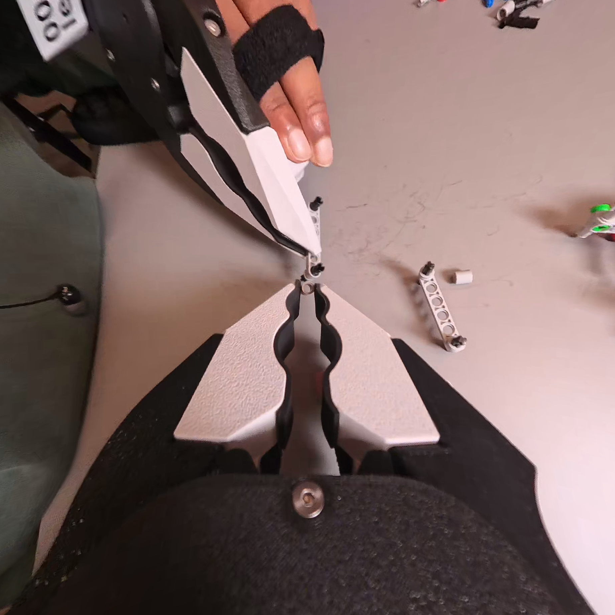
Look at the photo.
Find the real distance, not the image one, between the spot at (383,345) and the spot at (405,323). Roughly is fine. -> about 7 cm
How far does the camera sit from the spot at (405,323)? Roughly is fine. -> about 16 cm
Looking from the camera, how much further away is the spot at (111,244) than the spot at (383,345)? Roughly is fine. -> about 14 cm
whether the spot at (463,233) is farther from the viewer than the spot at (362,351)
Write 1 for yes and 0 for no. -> 1
